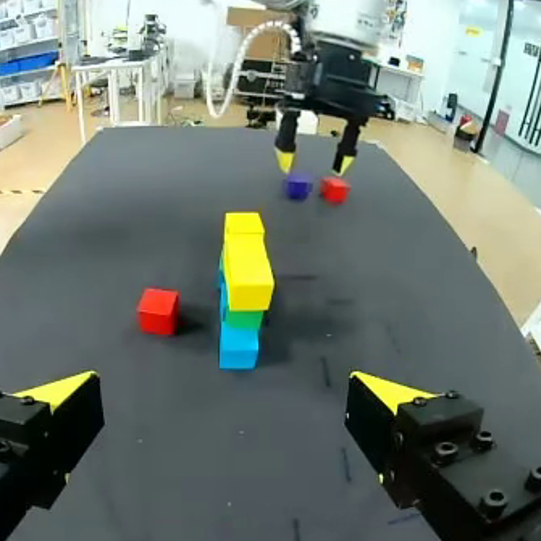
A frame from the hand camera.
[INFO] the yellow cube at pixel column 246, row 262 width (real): 3 cm
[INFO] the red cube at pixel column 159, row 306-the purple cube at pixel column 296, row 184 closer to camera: the red cube
